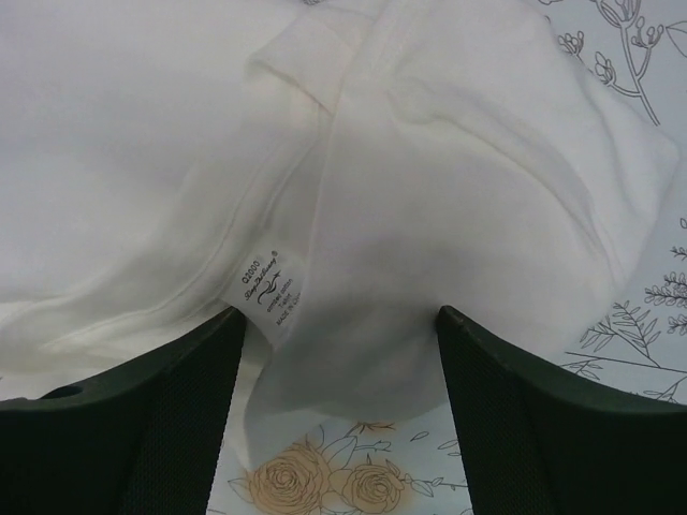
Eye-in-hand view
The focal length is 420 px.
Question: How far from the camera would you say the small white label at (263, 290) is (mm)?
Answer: I'd estimate 149 mm.

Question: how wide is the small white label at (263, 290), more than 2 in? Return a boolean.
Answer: false

